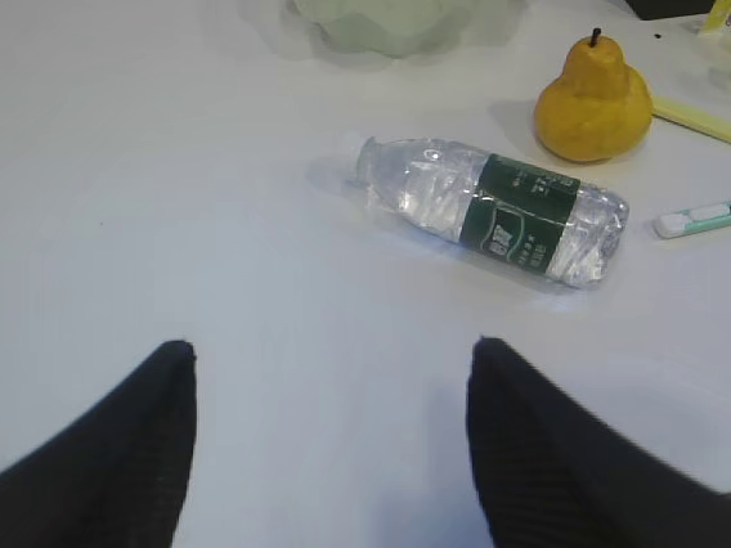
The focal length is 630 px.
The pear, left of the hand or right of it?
right
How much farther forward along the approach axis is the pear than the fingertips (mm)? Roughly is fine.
317
